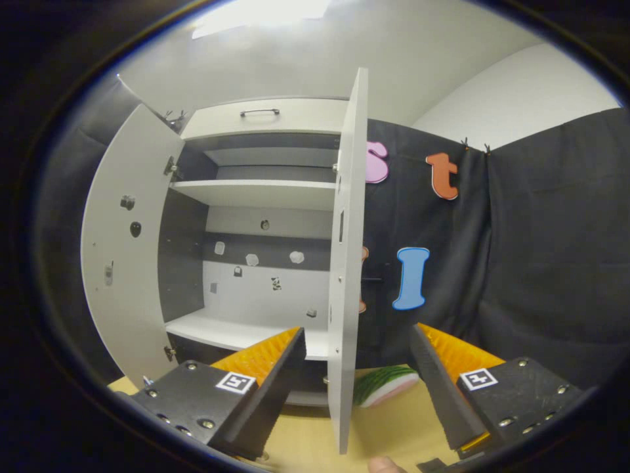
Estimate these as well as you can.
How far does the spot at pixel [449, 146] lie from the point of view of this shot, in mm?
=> Roughly 811 millimeters
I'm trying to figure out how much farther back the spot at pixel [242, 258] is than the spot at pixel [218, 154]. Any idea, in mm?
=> Roughly 122 millimeters
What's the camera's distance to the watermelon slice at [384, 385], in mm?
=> Roughly 689 millimeters
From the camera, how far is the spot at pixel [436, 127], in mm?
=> Roughly 1373 millimeters
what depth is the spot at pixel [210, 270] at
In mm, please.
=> Roughly 726 millimeters
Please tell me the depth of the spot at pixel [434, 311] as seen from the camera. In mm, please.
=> Roughly 777 millimeters
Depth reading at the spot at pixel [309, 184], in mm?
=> Roughly 473 millimeters
